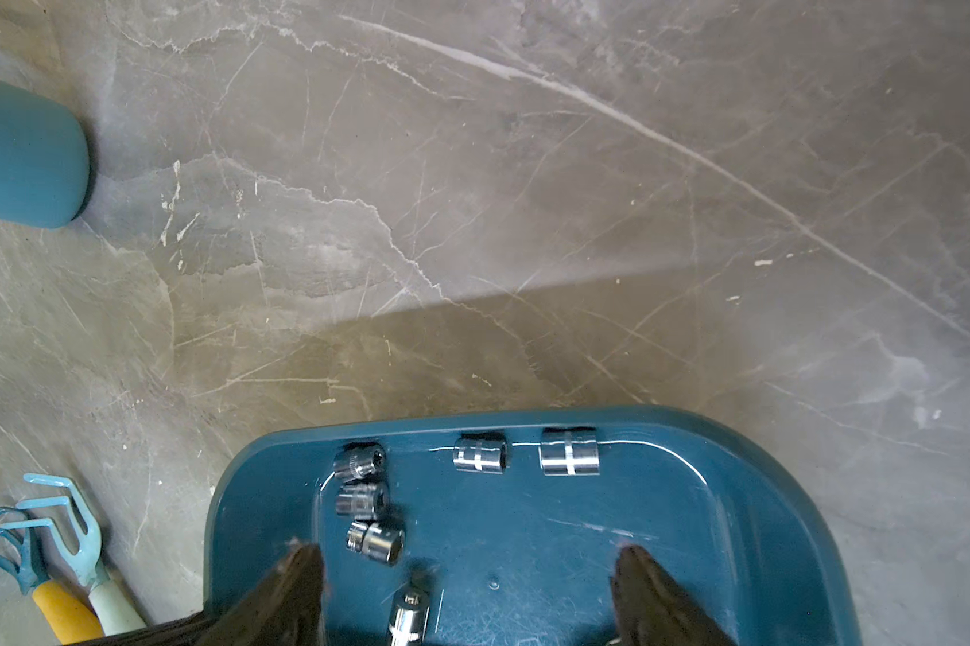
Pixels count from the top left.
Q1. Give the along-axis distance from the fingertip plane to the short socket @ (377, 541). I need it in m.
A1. About 0.080 m.

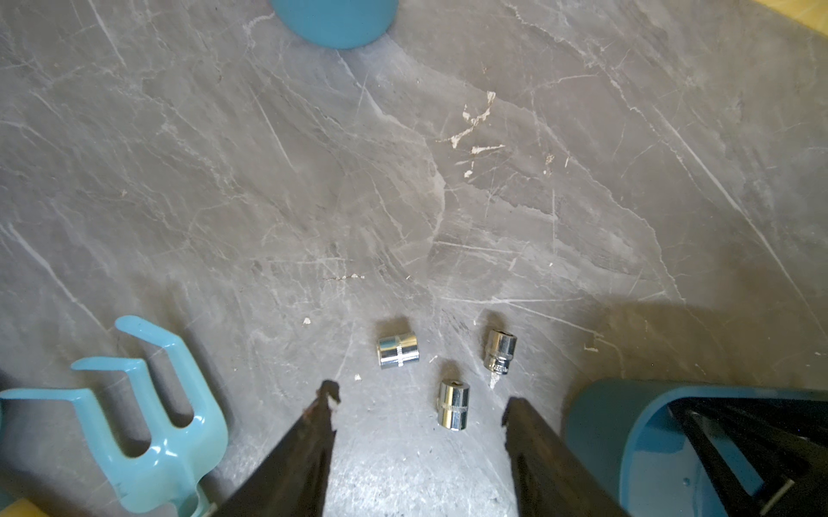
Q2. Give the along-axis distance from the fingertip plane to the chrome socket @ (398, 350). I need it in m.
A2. About 0.075 m.

